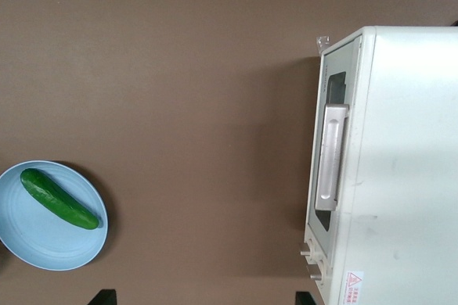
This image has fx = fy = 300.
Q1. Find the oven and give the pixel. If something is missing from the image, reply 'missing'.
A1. (407, 173)

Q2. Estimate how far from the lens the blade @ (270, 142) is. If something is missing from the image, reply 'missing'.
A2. missing

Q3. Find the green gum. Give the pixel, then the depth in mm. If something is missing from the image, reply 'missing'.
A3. missing

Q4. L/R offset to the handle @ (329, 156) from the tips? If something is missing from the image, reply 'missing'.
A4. right: 130 millimeters

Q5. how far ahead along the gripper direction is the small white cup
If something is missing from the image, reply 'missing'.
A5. missing

